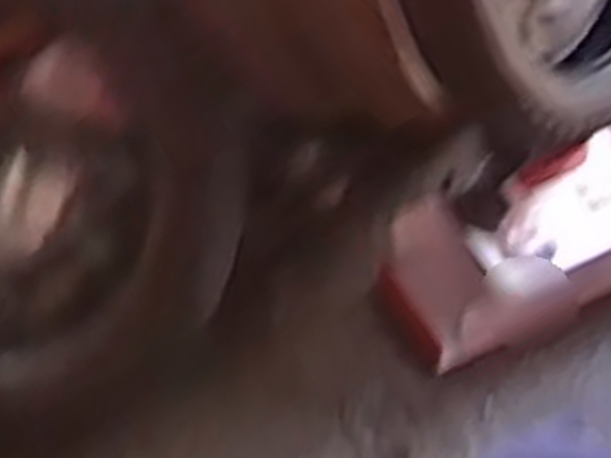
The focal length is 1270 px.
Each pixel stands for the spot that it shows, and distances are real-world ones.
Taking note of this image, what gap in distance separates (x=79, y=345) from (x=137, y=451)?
92mm

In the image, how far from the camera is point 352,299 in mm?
1103

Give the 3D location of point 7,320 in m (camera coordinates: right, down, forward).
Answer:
(-0.249, 0.076, 1.079)

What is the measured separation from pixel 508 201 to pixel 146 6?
0.358 meters

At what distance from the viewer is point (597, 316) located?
1.090 m

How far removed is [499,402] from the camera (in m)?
1.014

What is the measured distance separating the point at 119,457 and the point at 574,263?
41.5 cm

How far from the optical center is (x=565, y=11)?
4.301 feet

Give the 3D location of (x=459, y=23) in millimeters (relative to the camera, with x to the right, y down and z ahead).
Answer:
(115, -153, 932)

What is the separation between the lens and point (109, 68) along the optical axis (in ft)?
3.131

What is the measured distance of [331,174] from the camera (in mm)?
1252

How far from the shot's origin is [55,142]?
1.156m

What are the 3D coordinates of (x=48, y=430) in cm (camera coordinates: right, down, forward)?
(-19.2, 15.0, 97.1)

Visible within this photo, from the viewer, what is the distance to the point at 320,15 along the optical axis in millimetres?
959

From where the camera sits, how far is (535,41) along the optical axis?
52.17 inches

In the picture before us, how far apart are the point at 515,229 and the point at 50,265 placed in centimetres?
39.6
